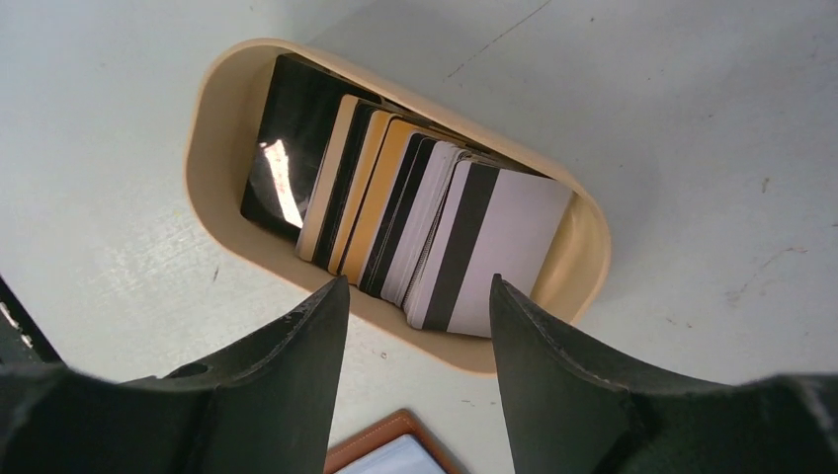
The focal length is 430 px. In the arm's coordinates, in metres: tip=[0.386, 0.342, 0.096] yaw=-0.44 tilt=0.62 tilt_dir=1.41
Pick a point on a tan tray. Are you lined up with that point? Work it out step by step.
Tan tray: at (236, 79)
Spot straight below the gripper: (438, 244)
Gap right in the image ≈ -0.093 m
Gap up in the image ≈ 0.071 m
Image right, in the arm's axes = (cos(yaw), sin(yaw)) = (cos(-0.44), sin(-0.44)) = (0.905, -0.426)
Image up, in the arm's axes = (-sin(yaw), cos(yaw)) = (0.426, 0.905)
Move = gap right * image right + gap up * image up = -0.093 * (0.905, -0.426) + 0.071 * (0.426, 0.905) = (-0.054, 0.104) m
Goal = tip + move = (0.386, 0.342) + (-0.054, 0.104) = (0.332, 0.446) m
Distance to move = sqrt((-0.054)^2 + 0.104^2) = 0.117 m
Lined up (within 0.02 m)? 0.117 >= 0.02, so no
